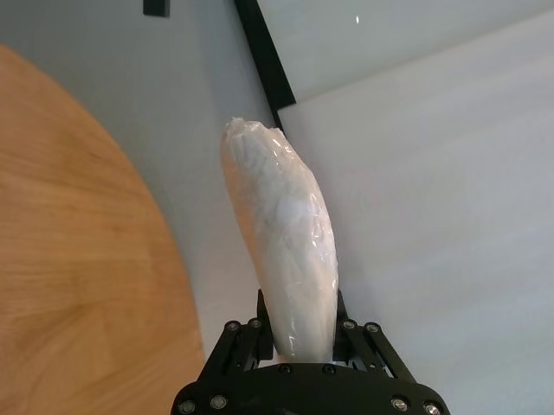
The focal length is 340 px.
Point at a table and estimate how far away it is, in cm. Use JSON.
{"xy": [79, 259], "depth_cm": 36.4}
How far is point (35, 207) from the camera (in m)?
0.329
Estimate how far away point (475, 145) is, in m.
0.585
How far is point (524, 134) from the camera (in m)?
0.573
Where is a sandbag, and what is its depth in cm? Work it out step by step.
Position in the image: (286, 251)
Edges: (248, 250), (331, 224)
Size in pixels = √((331 − 248)² + (250 − 224)²) = 87 px
Physical size ≈ 3.8 cm
Depth = focal length × physical size ÷ size in pixels = 340 × 3.8 ÷ 87 = 14.9 cm
